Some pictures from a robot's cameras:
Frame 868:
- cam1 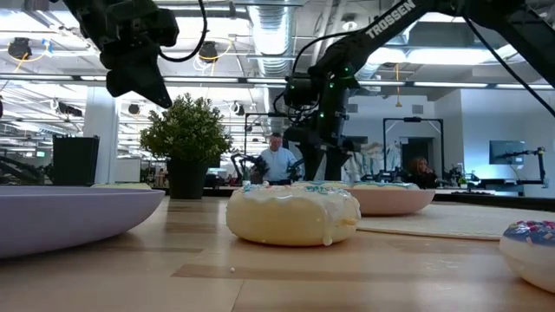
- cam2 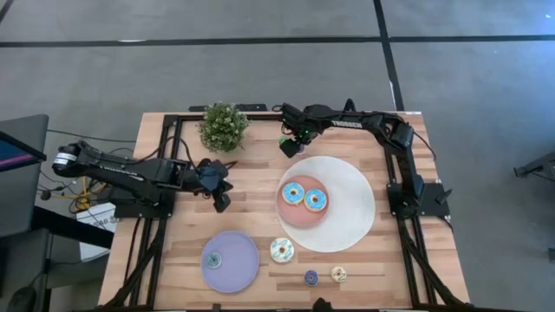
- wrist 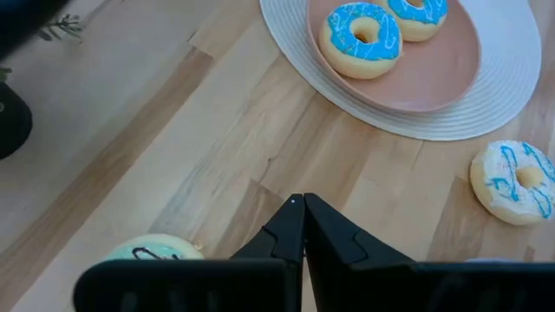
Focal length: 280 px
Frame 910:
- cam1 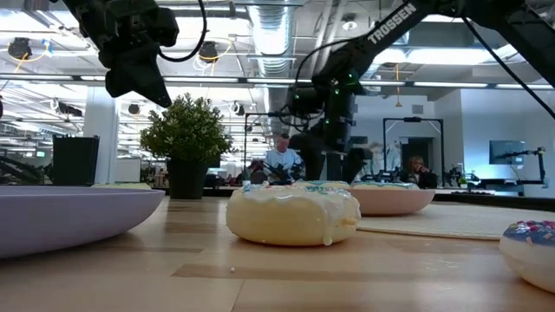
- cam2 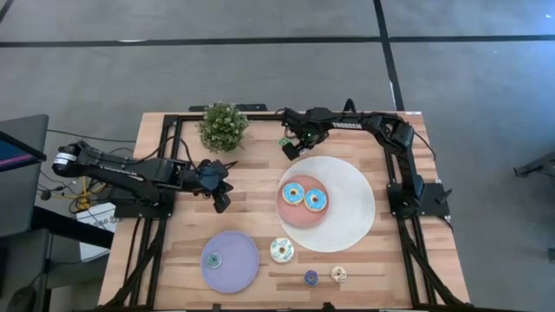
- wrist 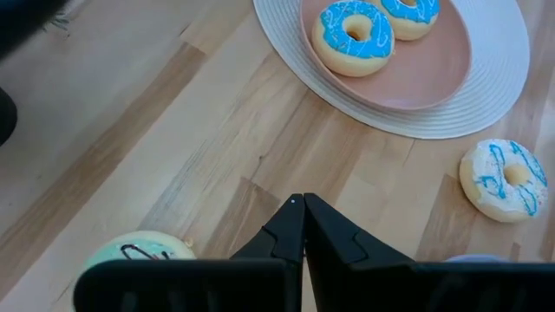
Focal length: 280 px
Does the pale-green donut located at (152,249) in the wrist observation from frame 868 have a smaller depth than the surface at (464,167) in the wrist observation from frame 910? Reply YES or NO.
YES.
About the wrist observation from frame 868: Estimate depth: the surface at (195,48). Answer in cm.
27.9
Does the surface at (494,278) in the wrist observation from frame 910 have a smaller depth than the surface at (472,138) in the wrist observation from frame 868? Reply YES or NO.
YES.
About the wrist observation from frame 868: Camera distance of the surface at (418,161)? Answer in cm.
28.0
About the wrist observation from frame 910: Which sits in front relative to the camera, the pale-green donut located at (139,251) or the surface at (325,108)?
pale-green donut located at (139,251)
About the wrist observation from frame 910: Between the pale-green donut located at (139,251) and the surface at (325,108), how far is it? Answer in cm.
20.2
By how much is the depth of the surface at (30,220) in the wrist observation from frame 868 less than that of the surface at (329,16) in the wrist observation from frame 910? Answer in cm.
6.3
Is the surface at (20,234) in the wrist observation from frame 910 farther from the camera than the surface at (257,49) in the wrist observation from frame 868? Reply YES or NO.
NO.
